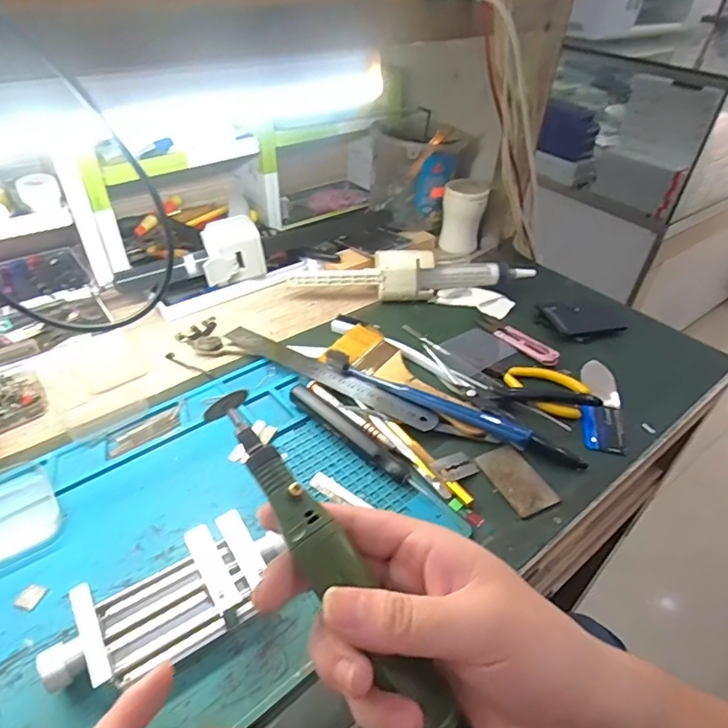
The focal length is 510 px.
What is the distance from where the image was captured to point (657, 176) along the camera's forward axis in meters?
1.038

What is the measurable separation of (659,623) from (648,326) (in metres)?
1.623

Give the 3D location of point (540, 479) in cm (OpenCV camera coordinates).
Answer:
(13.3, 8.7, 38.3)

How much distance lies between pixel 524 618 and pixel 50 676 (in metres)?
0.232

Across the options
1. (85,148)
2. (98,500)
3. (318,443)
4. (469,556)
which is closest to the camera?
(469,556)

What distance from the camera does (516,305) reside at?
1.823 ft

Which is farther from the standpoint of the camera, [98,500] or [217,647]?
[98,500]

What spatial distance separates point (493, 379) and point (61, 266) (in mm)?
482

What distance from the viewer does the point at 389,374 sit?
0.457m

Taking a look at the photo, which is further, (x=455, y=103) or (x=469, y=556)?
(x=455, y=103)

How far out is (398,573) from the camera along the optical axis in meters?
0.224

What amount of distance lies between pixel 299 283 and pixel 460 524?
1.022ft

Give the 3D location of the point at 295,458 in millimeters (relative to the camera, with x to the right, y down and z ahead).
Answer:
(-53, 73, 393)

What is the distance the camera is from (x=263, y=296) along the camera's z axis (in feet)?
1.865

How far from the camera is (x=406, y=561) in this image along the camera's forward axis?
0.225 metres

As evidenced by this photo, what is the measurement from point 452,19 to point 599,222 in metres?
0.830

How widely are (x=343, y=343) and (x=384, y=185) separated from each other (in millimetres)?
272

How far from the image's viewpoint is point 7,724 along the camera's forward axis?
256 mm

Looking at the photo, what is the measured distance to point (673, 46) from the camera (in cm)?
127.2

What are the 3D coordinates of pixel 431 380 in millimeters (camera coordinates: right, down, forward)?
(60, 15, 454)

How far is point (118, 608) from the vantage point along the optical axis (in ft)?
0.974

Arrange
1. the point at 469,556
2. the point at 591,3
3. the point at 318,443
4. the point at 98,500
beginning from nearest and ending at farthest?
the point at 469,556 < the point at 98,500 < the point at 318,443 < the point at 591,3

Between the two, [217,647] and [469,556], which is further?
[217,647]
